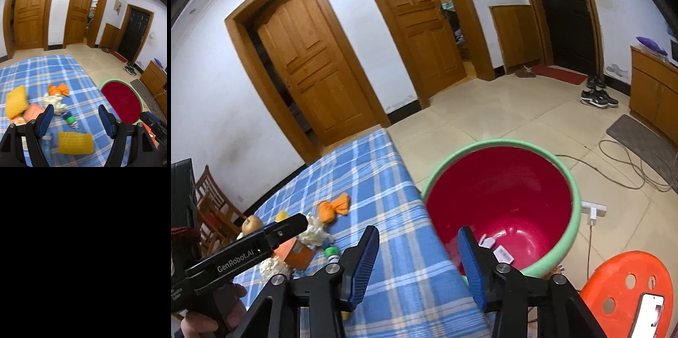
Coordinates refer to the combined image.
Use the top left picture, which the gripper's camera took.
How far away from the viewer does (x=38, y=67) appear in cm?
29.7

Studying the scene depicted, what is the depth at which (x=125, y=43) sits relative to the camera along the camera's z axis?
7.245ft

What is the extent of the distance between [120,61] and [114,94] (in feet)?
6.518

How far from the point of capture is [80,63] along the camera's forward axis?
1.429 metres

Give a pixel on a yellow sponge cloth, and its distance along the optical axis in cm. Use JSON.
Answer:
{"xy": [75, 142], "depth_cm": 14.0}

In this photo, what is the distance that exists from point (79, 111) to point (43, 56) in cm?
31.4

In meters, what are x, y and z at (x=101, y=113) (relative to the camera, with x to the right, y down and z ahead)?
(0.026, 0.042, 0.105)

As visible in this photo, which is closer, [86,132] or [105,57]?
[86,132]

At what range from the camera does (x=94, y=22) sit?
1734 millimetres

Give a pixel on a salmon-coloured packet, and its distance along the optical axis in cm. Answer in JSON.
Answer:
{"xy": [33, 111], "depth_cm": 13.7}

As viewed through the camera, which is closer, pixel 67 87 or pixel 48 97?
pixel 48 97

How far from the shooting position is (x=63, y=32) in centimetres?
145.0

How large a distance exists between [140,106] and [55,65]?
44.4 centimetres

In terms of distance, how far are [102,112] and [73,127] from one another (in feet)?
0.359

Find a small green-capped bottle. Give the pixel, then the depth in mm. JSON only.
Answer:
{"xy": [70, 119], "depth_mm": 175}

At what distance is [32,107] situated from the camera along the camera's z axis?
0.472 ft

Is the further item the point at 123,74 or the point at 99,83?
the point at 123,74

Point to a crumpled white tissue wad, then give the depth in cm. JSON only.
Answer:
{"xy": [55, 101], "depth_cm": 16.1}

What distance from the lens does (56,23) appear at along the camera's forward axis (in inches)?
47.80

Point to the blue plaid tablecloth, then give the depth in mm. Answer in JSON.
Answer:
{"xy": [39, 72], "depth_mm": 281}

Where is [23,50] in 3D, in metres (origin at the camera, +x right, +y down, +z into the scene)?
(-1.459, -0.827, 1.418)

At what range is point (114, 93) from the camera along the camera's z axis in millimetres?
429

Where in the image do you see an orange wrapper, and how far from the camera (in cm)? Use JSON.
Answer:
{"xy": [58, 90], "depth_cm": 22.5}
